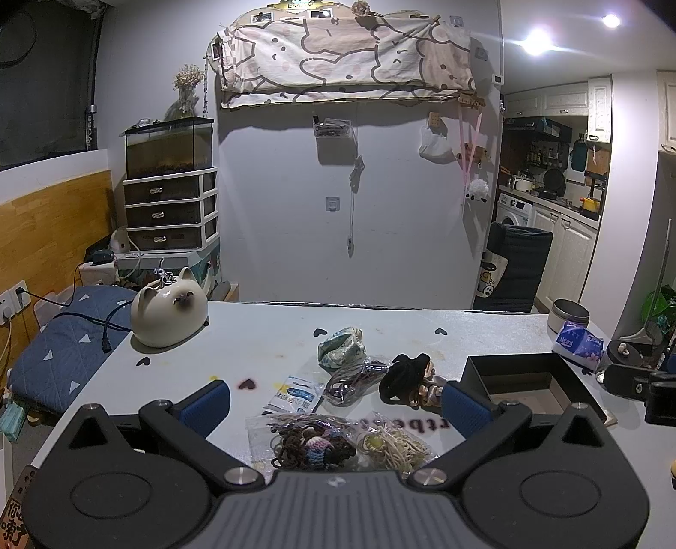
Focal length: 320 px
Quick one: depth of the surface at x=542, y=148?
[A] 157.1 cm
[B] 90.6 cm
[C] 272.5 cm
C
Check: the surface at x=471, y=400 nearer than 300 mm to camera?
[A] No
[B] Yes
B
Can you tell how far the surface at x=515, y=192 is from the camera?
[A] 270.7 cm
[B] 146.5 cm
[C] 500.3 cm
A
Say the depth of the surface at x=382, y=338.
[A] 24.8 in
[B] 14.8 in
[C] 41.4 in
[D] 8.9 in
A
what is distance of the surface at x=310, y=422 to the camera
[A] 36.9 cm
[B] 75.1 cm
A
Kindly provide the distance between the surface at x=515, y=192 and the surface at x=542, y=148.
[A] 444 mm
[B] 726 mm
B
